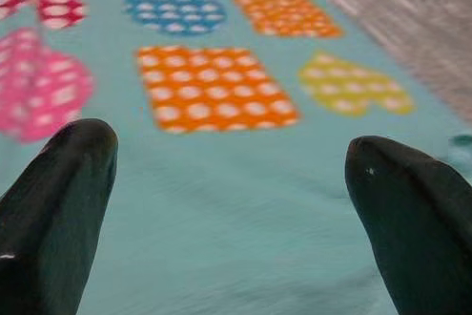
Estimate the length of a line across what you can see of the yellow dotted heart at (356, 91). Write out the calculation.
Physical size ≈ 12.4 cm
Edge pixels: (301, 71), (410, 111)
Apparent size = √((410 - 301)² + (111 - 71)²) = 116 px
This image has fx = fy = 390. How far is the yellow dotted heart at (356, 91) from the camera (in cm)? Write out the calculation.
Depth = focal length × physical size / apparent size = 390 × 12.4 / 116 = 41.7 cm
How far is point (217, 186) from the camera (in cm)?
28.3
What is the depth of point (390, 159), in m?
0.083
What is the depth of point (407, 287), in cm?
7.5
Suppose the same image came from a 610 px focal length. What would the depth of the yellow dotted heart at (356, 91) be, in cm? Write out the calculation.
Depth = focal length × physical size / apparent size = 610 × 12.4 / 116 = 65.2 cm
